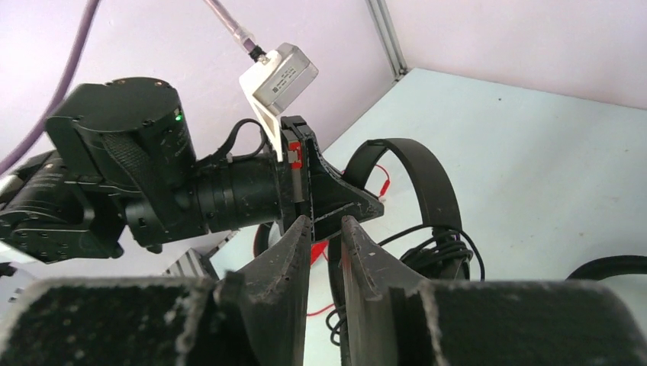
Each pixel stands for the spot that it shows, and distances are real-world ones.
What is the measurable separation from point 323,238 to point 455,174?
0.386 meters

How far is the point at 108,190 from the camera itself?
0.672ft

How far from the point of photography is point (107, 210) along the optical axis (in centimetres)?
22.6

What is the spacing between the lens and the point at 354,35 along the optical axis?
0.805 meters

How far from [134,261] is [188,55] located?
0.468m

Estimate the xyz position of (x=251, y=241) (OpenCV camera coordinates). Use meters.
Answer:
(-0.164, 0.127, 0.719)

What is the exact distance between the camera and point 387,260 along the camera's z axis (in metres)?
0.092

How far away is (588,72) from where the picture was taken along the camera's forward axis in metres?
0.540

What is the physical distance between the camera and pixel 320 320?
0.530 metres

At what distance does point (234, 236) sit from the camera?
0.753 meters

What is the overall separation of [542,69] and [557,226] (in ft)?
1.025

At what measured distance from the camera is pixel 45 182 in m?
0.223

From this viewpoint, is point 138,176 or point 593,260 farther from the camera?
point 593,260

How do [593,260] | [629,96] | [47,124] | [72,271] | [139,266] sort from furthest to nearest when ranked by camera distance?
[139,266] > [72,271] > [629,96] > [593,260] > [47,124]

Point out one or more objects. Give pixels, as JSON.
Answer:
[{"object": "loose cable", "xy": [435, 252]}]

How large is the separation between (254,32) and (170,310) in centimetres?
72.8

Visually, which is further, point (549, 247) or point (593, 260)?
point (549, 247)

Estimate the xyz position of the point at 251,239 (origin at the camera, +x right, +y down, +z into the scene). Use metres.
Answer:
(-0.165, 0.124, 0.723)
